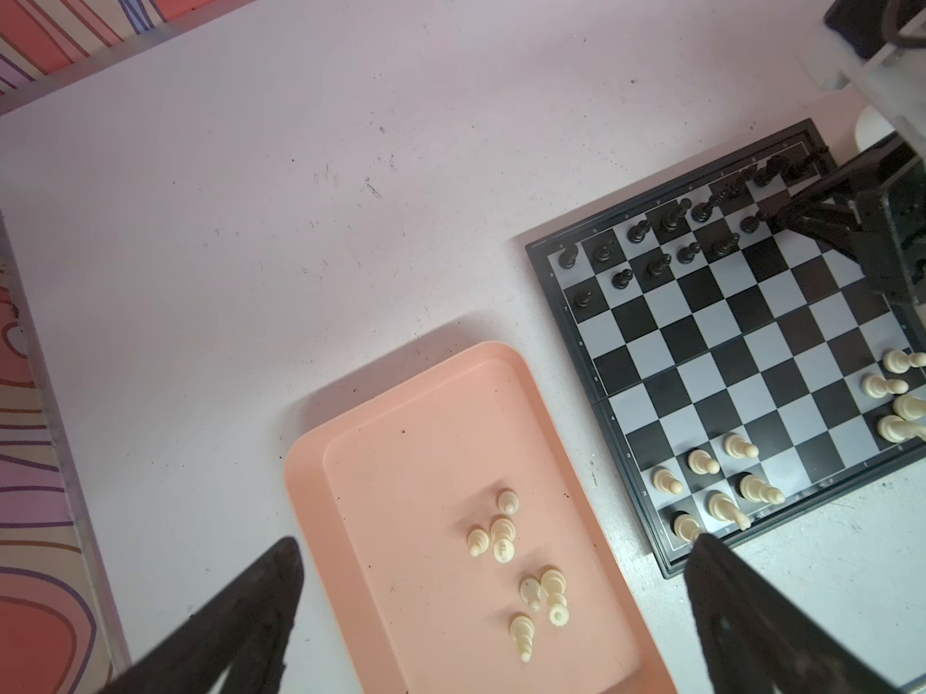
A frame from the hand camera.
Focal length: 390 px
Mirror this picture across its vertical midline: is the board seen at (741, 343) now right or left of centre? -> left
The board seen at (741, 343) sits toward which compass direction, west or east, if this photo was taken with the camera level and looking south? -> west
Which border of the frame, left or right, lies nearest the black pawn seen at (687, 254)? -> right
